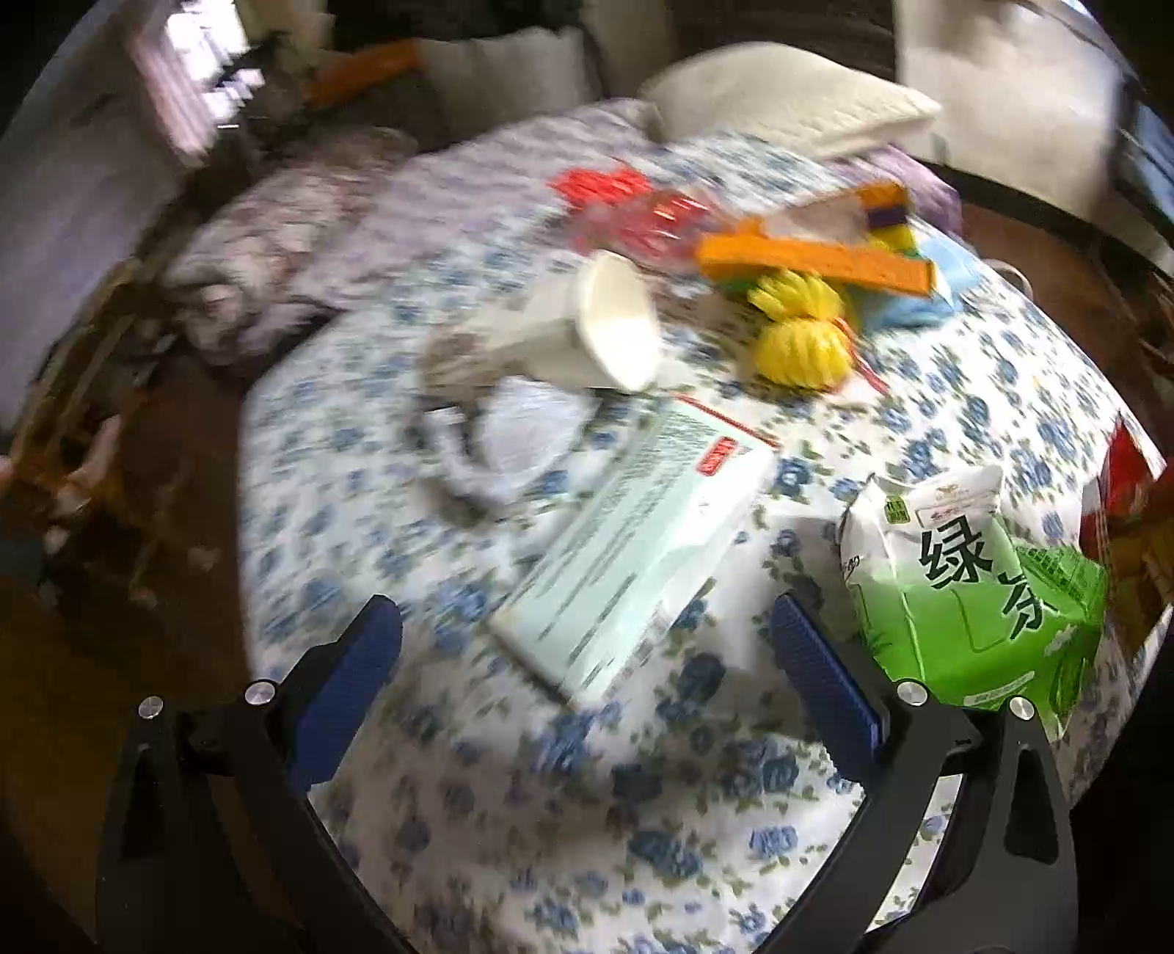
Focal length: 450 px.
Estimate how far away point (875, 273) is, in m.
0.135
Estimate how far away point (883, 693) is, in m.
0.062
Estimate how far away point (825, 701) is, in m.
0.075
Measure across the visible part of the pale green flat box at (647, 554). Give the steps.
Real span ≈ 4.6 cm
Edge pixels: (581, 511), (698, 588)
Span in pixels = √((698 − 581)² + (588 − 511)²) = 140 px
